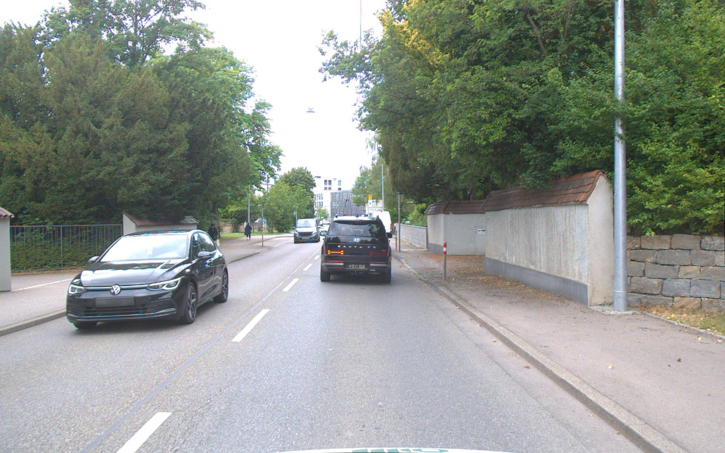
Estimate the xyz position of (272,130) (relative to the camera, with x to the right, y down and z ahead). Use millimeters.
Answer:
(-9590, -8860, 61244)

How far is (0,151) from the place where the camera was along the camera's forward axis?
23.6 meters

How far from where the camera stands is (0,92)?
23.3 m

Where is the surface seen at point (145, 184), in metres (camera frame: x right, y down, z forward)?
(-8.29, -1.38, 22.71)

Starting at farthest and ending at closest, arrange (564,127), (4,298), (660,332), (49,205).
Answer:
(49,205) > (4,298) > (564,127) > (660,332)

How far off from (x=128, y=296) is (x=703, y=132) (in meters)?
9.75

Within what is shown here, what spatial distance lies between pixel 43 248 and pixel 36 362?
1704 centimetres

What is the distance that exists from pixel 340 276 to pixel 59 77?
43.2ft

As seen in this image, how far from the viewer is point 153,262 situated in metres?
10.1

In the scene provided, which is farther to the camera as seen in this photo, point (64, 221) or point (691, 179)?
point (64, 221)

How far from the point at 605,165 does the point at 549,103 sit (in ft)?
4.70

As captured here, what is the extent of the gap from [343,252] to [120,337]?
7.29 meters

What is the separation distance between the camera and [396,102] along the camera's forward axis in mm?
15539

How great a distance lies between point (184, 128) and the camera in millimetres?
24261

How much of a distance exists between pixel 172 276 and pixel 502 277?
9.25m

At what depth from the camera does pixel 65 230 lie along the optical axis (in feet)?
73.0

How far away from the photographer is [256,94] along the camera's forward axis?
60.2 metres

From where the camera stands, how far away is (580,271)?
1094 centimetres

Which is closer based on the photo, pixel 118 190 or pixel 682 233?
pixel 682 233

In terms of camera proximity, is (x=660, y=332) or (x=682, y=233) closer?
(x=660, y=332)

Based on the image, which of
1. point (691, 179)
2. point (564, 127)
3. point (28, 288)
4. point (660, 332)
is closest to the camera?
point (660, 332)

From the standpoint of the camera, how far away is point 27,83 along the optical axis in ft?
78.2

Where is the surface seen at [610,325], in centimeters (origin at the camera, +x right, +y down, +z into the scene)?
(338, 136, 850)
